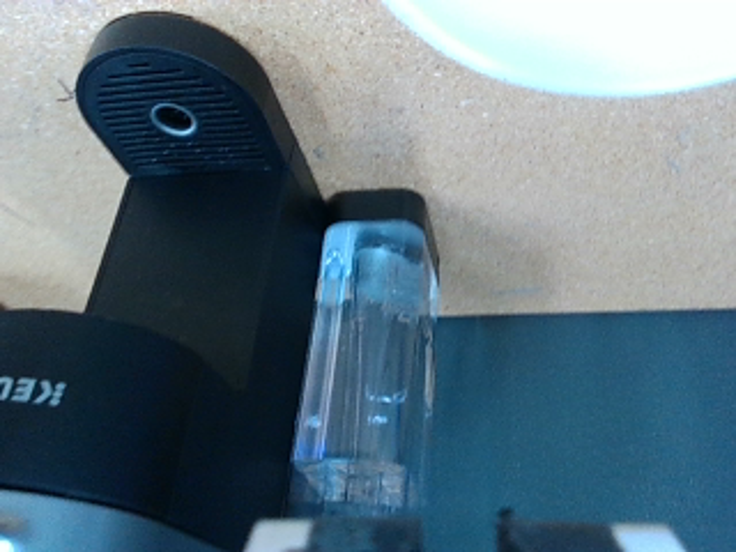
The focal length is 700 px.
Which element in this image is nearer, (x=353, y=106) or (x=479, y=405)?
(x=353, y=106)

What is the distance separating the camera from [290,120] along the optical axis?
0.48 meters

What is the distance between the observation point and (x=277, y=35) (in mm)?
415

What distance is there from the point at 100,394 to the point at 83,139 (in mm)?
278

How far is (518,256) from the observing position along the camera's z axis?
0.60 m

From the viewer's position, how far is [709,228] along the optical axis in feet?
1.78

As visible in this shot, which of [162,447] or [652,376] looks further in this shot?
[652,376]

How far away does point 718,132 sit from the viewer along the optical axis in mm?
452

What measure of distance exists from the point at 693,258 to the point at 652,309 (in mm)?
88

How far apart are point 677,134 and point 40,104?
427mm

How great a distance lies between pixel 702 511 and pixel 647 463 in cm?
5.4

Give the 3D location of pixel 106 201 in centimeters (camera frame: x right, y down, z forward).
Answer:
(-22.4, -6.0, 58.0)

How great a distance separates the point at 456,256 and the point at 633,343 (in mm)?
190

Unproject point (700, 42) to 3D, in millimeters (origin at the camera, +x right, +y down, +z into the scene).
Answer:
(39, -28, 86)

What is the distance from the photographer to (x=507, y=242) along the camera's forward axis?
1.907 feet

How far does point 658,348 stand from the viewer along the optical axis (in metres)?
0.64

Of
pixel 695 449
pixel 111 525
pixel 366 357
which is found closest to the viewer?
pixel 111 525

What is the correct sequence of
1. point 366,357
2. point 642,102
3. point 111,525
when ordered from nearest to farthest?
point 111,525
point 642,102
point 366,357

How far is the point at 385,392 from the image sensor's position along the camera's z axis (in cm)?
48.2

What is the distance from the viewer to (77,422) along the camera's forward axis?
291 millimetres

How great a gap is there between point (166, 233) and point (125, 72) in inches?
4.12

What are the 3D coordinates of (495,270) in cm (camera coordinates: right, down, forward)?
(10.2, -0.4, 61.9)

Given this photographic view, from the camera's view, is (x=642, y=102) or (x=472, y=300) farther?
(x=472, y=300)
